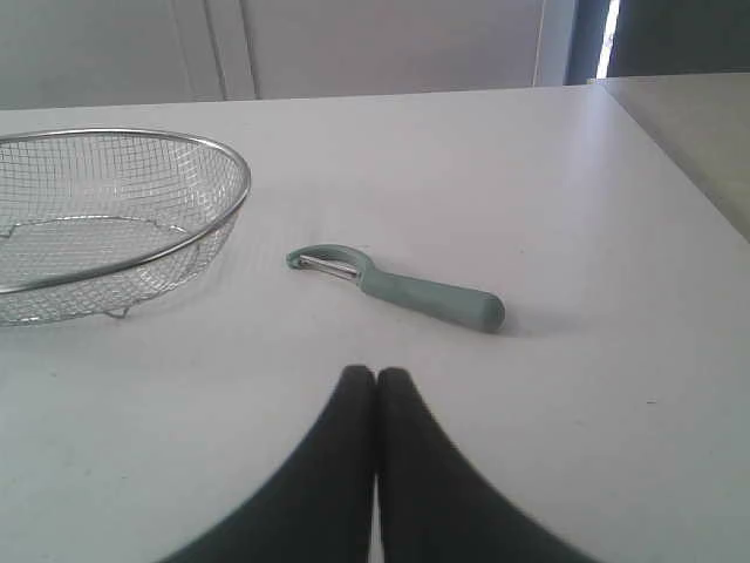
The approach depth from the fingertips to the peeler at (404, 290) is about 244 mm.
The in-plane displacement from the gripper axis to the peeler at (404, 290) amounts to 24 mm right and 80 mm down.
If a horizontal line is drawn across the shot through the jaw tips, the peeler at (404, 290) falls above it.
